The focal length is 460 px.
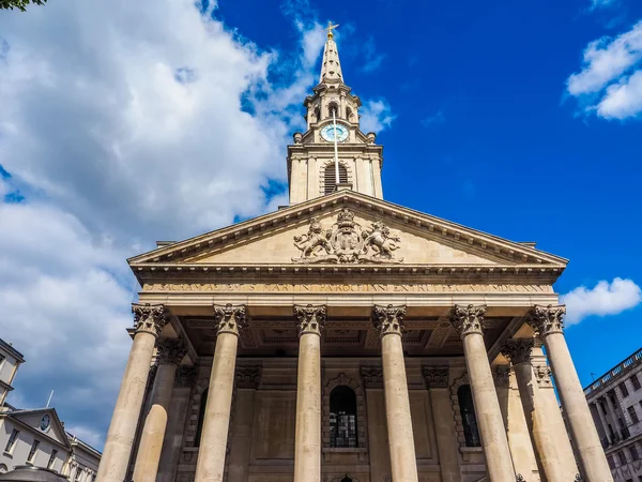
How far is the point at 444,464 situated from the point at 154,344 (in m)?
15.6

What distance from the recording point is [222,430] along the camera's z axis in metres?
18.3

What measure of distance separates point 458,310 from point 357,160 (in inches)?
915

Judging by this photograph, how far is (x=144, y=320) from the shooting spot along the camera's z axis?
2088 centimetres

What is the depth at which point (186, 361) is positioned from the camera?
26188 millimetres

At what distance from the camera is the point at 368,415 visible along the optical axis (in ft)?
82.7

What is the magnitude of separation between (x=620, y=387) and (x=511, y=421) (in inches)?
1094

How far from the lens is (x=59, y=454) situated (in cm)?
4803

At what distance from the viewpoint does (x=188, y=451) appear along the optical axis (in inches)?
939

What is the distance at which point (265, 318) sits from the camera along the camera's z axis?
2416cm

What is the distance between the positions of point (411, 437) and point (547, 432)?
27.6ft

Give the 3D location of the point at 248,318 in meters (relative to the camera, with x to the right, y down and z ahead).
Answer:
(-3.48, 3.74, 22.33)

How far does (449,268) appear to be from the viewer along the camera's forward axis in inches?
856

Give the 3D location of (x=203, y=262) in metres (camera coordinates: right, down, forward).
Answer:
(-5.58, 1.05, 22.09)

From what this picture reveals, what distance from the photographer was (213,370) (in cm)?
1978

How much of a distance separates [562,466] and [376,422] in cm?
894

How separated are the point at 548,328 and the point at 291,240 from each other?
1262 centimetres

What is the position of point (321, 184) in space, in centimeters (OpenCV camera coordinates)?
(5, -487, 4022)
